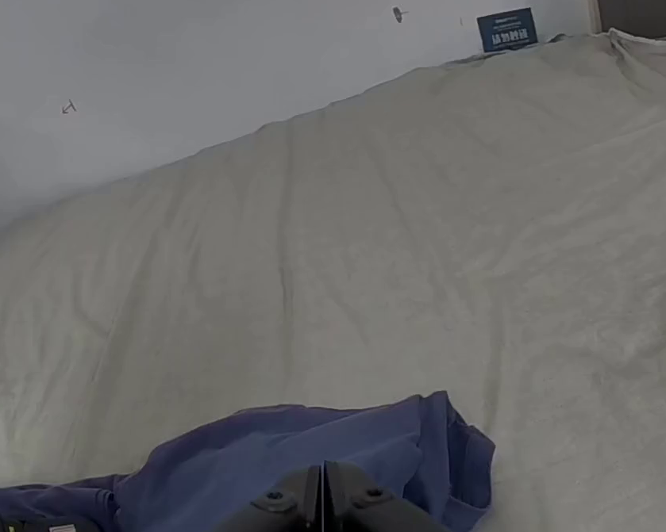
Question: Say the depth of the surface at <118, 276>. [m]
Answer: ~0.63 m.

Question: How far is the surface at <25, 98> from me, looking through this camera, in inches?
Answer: ~44 in.

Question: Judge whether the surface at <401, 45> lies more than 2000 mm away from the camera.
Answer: No.

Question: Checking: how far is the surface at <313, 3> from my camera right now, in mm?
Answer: ~1080 mm.

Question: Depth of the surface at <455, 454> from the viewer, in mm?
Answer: ~243 mm.

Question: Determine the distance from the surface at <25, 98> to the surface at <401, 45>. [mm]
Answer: ~1137 mm.

